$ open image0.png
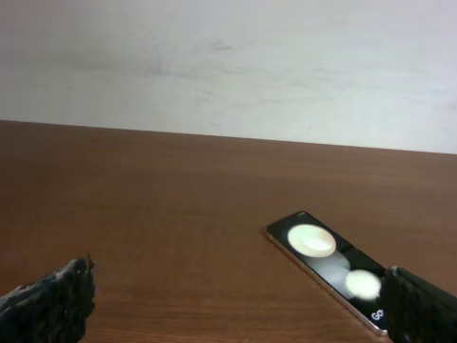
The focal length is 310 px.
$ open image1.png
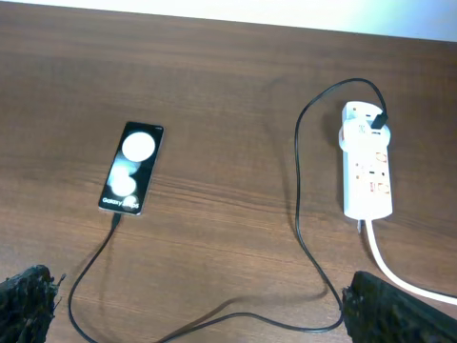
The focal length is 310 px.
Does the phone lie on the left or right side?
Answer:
left
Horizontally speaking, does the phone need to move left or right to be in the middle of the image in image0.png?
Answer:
left
